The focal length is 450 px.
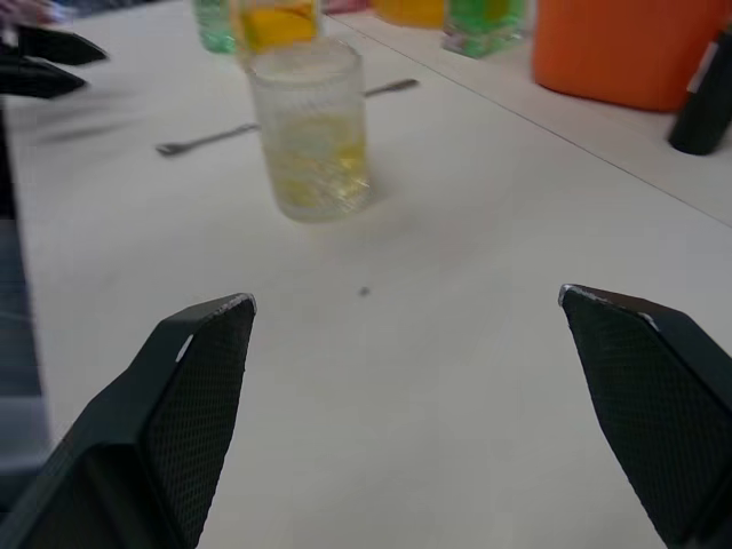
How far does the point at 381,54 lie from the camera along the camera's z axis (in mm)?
507

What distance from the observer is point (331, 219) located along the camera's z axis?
300mm

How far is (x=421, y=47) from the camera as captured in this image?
51.7cm

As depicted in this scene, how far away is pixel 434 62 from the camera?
1.596ft

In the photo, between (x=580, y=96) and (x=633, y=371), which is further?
(x=580, y=96)

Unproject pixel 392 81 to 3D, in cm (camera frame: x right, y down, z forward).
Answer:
(2.9, -19.4, 45.4)

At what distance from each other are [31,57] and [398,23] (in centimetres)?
40.0

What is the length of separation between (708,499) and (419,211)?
0.256 metres

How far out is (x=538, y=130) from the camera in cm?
37.7

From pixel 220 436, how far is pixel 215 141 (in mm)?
344

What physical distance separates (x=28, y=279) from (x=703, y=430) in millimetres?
338

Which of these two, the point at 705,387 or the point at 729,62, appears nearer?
the point at 705,387

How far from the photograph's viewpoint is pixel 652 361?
7.1 centimetres

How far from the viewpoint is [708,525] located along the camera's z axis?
0.062 m

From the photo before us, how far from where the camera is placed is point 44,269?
27.5 cm

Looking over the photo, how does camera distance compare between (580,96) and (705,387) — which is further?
(580,96)

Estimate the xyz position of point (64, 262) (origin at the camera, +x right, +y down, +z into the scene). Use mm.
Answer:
(-188, -7, 280)

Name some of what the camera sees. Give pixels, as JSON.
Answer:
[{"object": "glass", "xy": [310, 127]}]
